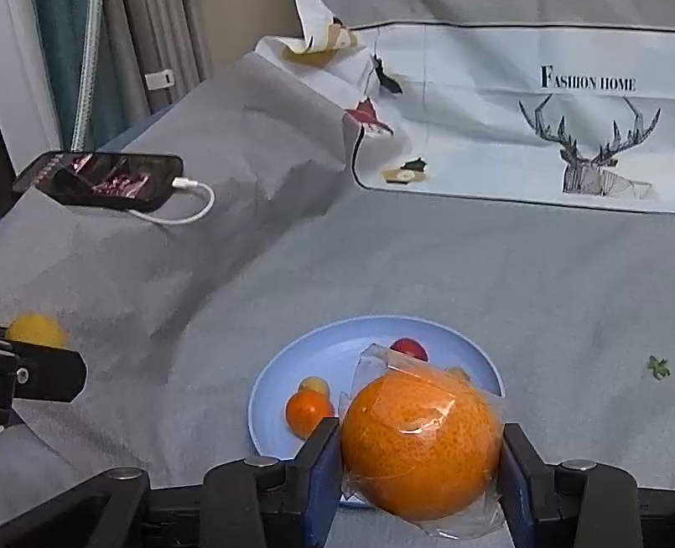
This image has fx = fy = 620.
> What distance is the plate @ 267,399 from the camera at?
0.509 meters.
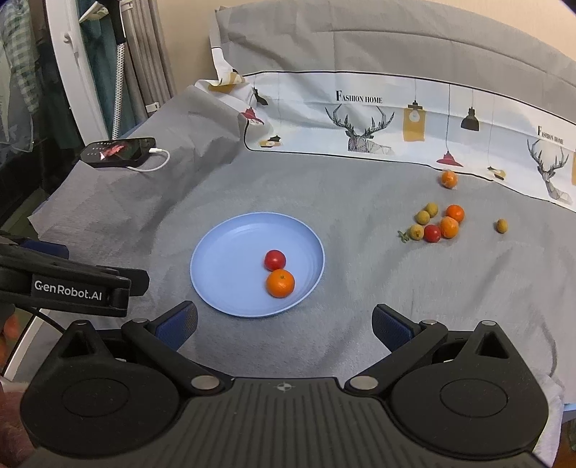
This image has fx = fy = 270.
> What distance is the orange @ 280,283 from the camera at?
0.354 meters.
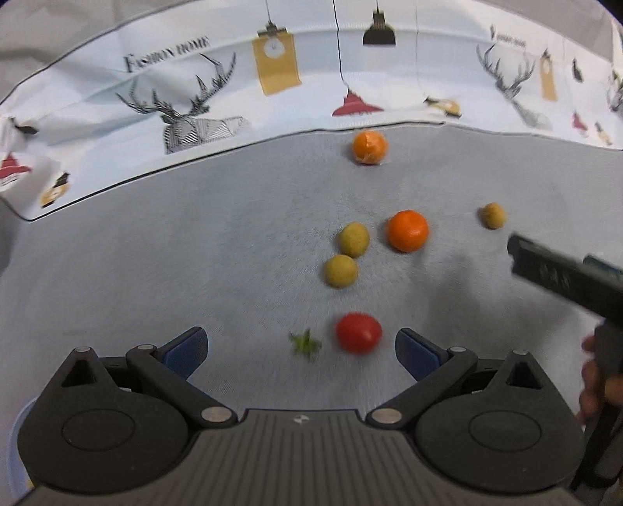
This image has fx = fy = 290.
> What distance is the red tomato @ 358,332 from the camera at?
0.196 meters.
